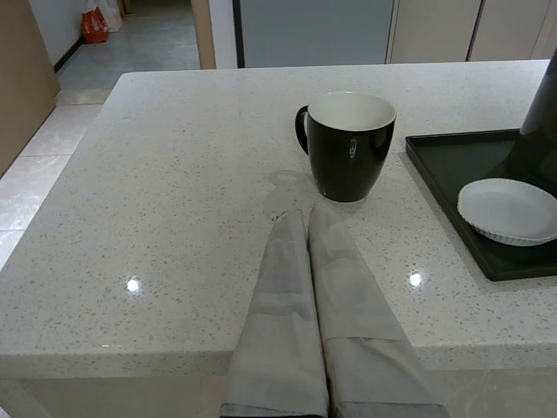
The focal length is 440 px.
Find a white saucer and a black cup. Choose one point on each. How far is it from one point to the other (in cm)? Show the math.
White saucer: at (512, 211), depth ≈ 45.8 cm
Black cup: at (344, 140), depth ≈ 42.2 cm
Gap across the image ≈ 19.5 cm
Depth gap = 45.8 - 42.2 = 3.6 cm
Straight-line distance = √(gap across the image² + depth gap²) = √(19.5² + 3.6²) = 19.8 cm
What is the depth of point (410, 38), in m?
1.846
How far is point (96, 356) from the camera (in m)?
0.355
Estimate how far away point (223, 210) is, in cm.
48.5
